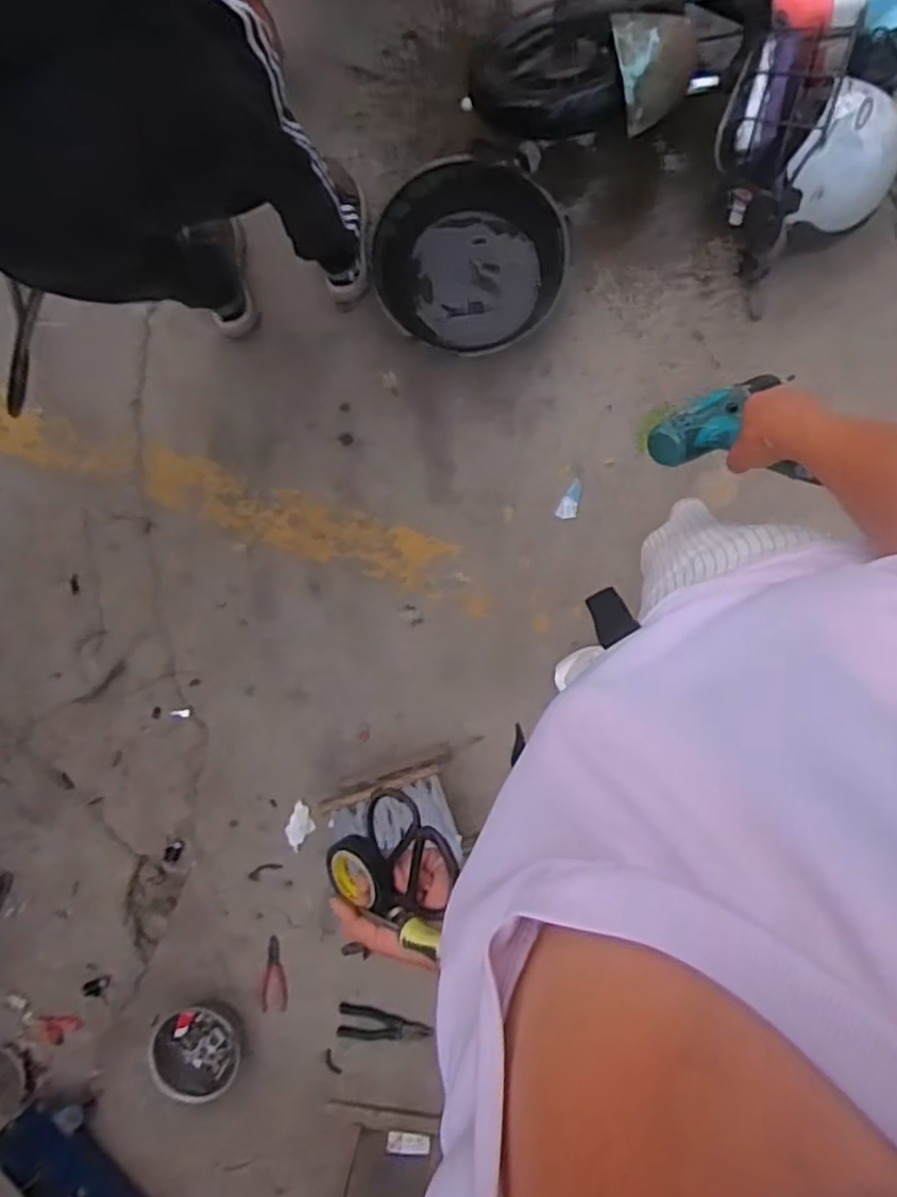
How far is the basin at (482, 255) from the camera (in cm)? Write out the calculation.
Edges: (470, 156), (470, 356)
True size ≈ 38.4 cm
Apparent size = 356 − 156 = 200 px
Focal length ≈ 720 px
Distance = focal length × true size ÷ apparent size = 720 × 38.4 ÷ 200 = 138.2 cm
